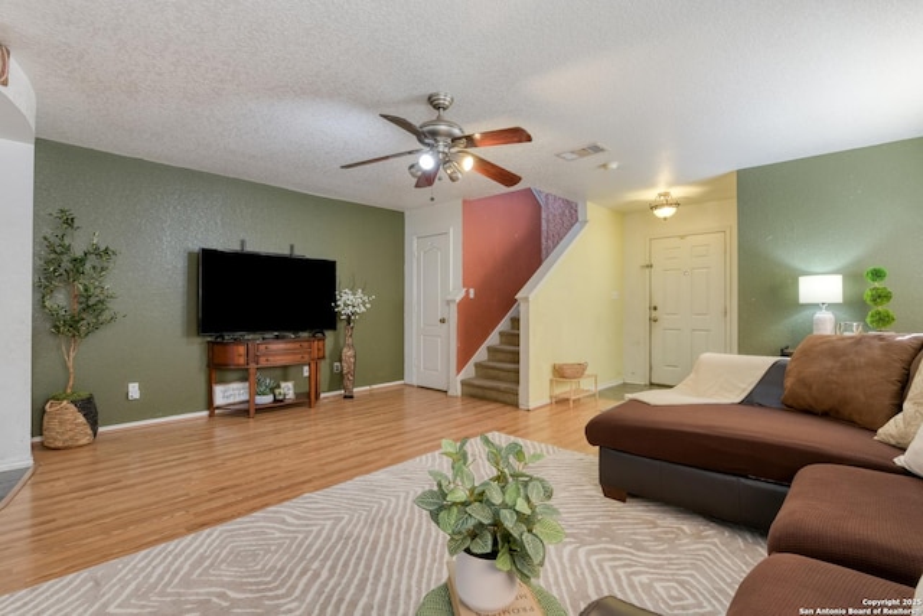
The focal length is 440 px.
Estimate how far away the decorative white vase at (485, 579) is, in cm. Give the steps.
Edges: (453, 581), (518, 581)
Actual span ≈ 14.9 cm
Span in pixels = 518 - 453 = 65 px
Depth = focal length * actual span / span in pixels = 440 * 14.9 / 65 = 100.9 cm
